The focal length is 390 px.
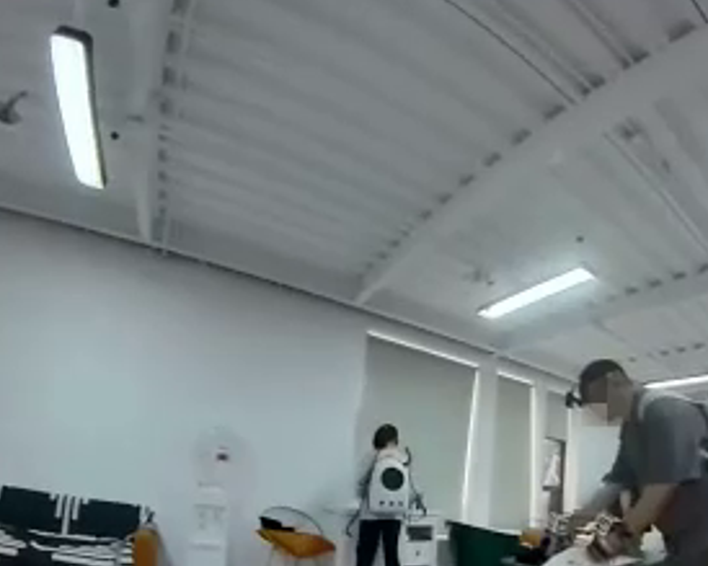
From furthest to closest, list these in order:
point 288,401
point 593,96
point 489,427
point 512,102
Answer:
point 489,427
point 288,401
point 512,102
point 593,96

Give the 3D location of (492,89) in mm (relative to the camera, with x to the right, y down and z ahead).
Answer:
(591, -979, 1860)

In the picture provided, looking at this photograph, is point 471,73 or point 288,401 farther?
point 288,401

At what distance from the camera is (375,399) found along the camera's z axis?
152.21 inches

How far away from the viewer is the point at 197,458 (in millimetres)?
2969

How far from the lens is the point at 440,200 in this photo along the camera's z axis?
2693mm

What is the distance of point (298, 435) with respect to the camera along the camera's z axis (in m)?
3.381

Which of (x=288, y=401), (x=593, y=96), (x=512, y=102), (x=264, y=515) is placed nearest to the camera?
(x=593, y=96)

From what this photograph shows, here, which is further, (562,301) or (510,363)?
(510,363)

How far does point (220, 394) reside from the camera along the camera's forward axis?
330.0 centimetres

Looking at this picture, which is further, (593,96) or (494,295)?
(494,295)

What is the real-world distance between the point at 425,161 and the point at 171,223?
222.6cm

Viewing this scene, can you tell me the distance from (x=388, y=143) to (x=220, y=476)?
101.33 inches

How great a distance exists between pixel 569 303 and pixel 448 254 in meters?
1.345

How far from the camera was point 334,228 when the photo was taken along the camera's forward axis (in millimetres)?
3271

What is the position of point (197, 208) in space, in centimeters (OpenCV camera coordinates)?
(-122.2, -60.6, 332.3)

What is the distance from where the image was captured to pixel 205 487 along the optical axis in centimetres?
277.5

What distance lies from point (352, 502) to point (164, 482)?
1523mm

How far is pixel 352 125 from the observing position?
2.322 m

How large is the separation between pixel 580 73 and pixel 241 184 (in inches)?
87.67

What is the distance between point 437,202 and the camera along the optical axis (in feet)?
8.892

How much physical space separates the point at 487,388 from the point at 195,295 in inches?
128.20

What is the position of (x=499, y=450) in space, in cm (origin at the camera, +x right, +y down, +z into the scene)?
(169.8, 201.7, 421.0)
